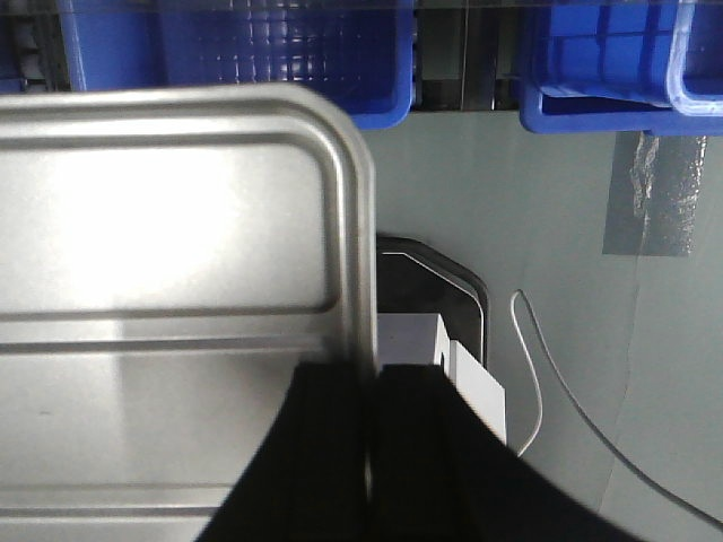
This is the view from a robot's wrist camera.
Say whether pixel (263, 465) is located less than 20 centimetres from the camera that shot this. Yes
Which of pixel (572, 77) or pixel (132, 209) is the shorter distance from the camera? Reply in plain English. Of pixel (572, 77) and pixel (132, 209), the lower depth value goes to pixel (132, 209).
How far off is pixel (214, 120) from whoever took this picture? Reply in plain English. Looking through the camera, pixel (214, 120) is about 11.0 centimetres away.
